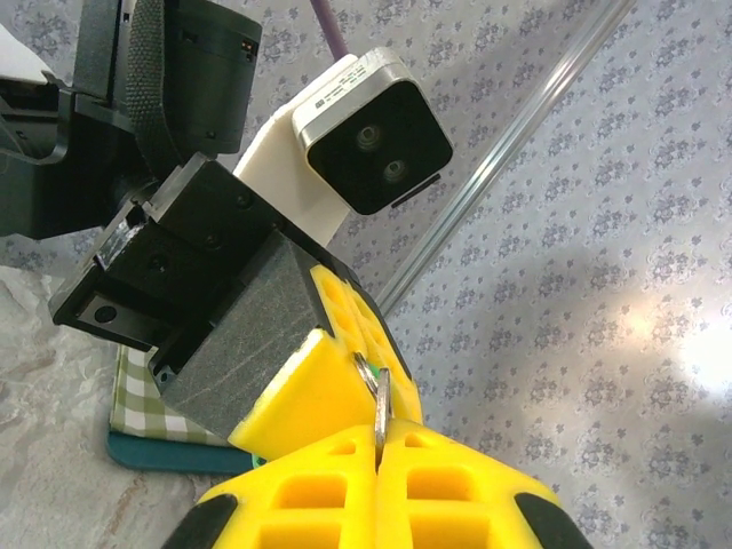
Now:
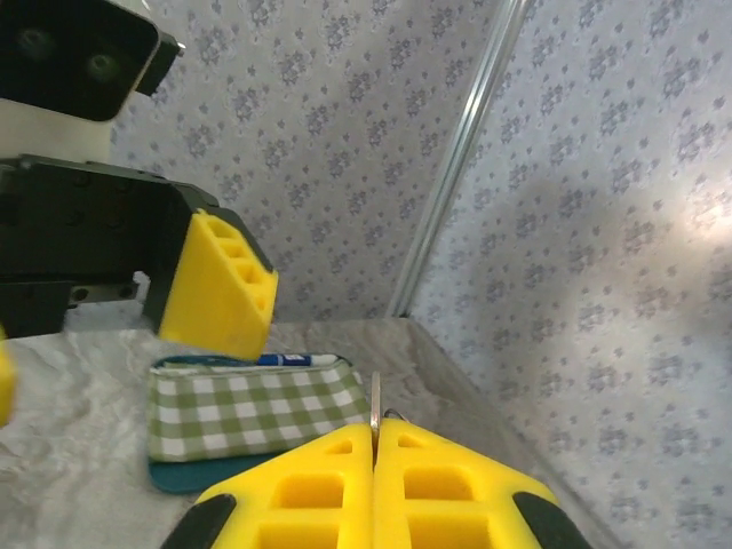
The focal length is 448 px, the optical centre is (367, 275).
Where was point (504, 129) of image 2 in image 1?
[507, 200]
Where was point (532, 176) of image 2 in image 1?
[522, 250]
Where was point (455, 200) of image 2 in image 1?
[444, 249]
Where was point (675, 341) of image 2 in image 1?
[611, 431]
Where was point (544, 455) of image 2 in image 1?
hidden
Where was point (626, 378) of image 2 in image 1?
[561, 452]
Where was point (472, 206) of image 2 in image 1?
[459, 259]
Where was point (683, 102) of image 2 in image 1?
[668, 229]
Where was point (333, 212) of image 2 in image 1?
hidden
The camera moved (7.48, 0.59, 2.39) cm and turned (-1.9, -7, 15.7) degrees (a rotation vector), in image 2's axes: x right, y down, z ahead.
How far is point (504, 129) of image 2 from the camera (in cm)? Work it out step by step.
In image 1: (507, 200)
Lens distortion: small
Corrected for the turn = (507, 200) rotated by (1.9, 7, -15.7) degrees = (541, 136)
Parallax in x = 541 - 504 = 37 px
Pixels from centre = 541 - 367 = 174 px
Depth = (focal length × move right - pixels from centre × move ahead) / parallax = (448 × 7.48 - 174 × 2.39) / 37 = (3351.04 - 415.86) / 37 = 2935.18 / 37 = 79.3 cm
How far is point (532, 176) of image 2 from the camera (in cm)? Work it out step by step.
In image 1: (522, 250)
Lens distortion: small
Corrected for the turn = (522, 250) rotated by (1.9, 7, -15.7) degrees = (571, 183)
Parallax in x = 571 - 532 = 39 px
Pixels from centre = 571 - 367 = 204 px
Depth = (focal length × move right - pixels from centre × move ahead) / parallax = (448 × 7.48 - 204 × 2.39) / 39 = (3351.04 - 487.56) / 39 = 2863.48 / 39 = 73.4 cm
